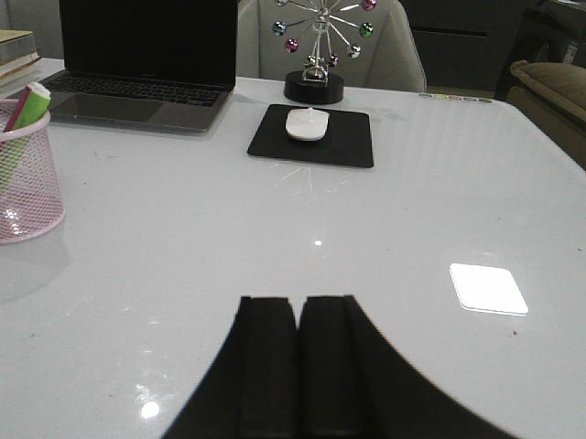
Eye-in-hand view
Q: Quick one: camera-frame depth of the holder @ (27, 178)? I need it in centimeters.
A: approximately 37.9 cm
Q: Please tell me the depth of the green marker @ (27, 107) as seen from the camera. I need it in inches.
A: approximately 15.0 in
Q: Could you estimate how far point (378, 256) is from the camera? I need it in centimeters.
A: approximately 41.3 cm
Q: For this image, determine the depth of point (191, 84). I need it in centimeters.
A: approximately 77.8 cm
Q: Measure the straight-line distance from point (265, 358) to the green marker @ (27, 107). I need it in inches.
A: approximately 15.0 in
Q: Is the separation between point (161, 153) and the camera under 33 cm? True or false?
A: false
